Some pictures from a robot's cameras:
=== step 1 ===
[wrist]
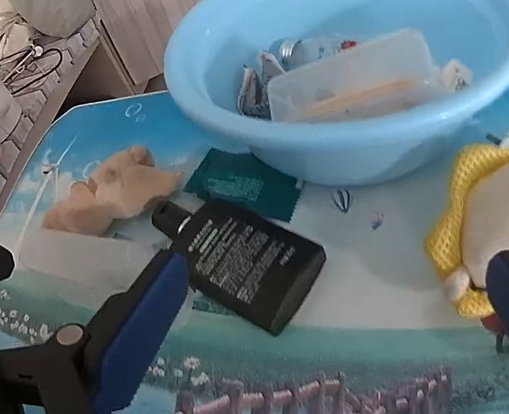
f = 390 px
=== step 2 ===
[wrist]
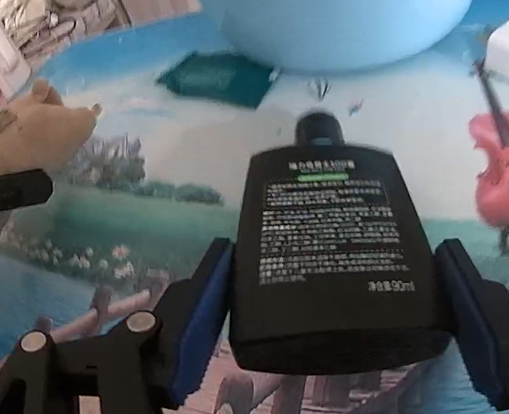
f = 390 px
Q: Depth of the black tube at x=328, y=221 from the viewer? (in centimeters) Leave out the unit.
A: 10.2
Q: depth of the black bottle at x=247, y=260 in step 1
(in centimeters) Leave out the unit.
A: 22.6
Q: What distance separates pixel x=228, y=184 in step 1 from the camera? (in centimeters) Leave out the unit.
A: 28.3
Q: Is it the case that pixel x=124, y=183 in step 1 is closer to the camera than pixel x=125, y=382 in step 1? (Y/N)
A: N
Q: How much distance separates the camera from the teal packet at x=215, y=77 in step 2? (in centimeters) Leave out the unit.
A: 24.4
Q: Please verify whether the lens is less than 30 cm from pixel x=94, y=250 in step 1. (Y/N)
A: Y
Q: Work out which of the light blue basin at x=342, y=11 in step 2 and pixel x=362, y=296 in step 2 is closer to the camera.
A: pixel x=362, y=296 in step 2
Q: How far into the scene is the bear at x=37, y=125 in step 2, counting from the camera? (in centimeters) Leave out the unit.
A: 18.1
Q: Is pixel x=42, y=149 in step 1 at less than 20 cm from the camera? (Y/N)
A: N
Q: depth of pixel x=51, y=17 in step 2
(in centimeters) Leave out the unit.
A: 86.3
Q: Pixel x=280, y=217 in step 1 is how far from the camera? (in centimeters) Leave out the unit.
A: 26.3
